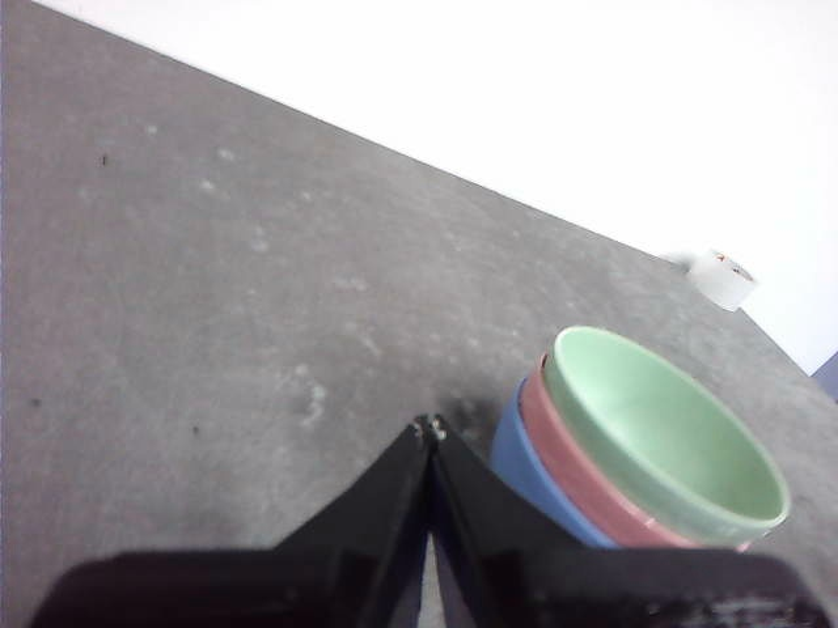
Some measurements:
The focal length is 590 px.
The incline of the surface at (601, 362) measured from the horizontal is 76°.
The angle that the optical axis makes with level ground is 29°.
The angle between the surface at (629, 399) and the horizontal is 75°.
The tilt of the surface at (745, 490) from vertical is 15°.
